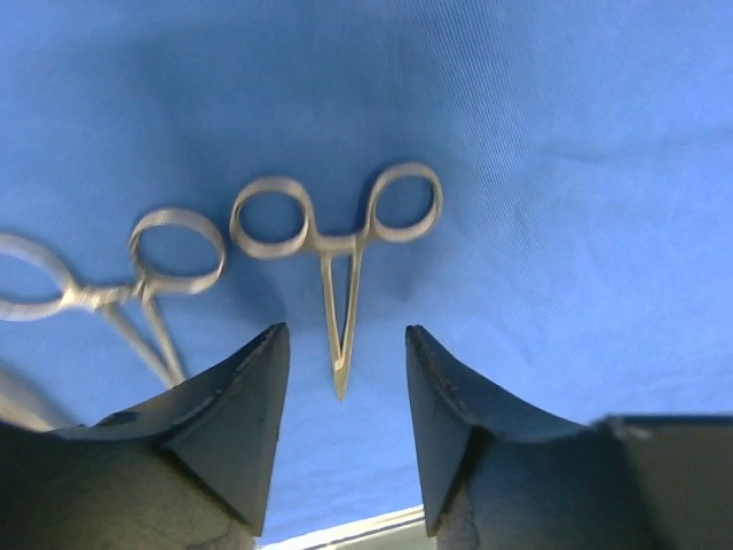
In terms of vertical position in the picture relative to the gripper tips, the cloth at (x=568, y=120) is further up.
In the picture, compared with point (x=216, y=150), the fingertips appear lower.
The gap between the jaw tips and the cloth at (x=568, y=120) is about 0.090 meters.
